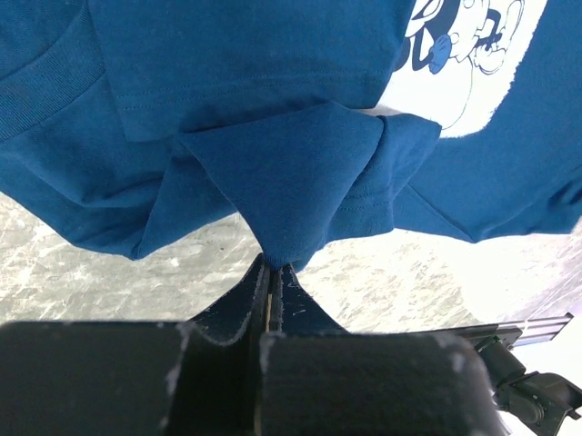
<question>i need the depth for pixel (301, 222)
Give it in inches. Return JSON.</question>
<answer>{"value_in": 6.0}</answer>
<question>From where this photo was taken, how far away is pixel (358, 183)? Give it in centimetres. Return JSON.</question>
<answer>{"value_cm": 22.3}</answer>
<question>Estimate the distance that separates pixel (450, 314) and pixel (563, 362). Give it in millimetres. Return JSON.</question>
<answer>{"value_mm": 457}</answer>
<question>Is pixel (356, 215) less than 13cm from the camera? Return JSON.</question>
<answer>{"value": false}</answer>
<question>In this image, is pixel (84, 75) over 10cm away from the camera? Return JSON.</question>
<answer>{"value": true}</answer>
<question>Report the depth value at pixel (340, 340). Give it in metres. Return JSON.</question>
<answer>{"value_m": 0.033}</answer>
